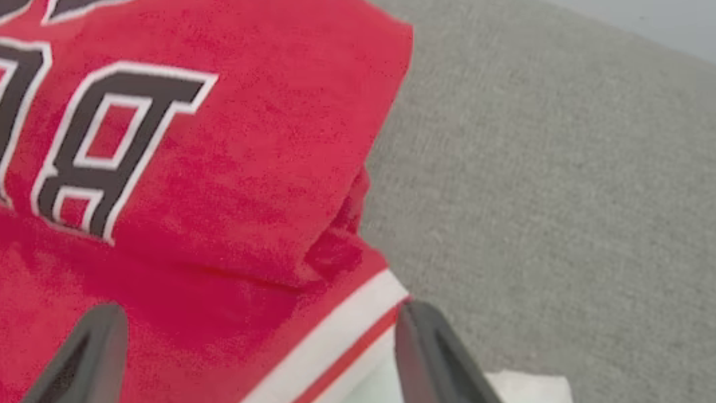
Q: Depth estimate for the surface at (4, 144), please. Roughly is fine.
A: 166 millimeters
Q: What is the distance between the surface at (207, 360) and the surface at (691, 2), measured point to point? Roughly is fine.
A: 460 millimeters
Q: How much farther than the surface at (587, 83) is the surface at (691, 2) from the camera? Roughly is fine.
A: 185 millimeters
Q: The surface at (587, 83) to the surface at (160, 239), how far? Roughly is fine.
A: 222 millimeters
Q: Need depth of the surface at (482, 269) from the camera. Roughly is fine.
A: 232 millimeters
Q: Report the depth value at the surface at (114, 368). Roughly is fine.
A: 95 millimeters
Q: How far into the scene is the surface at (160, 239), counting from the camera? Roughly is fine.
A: 172 millimeters
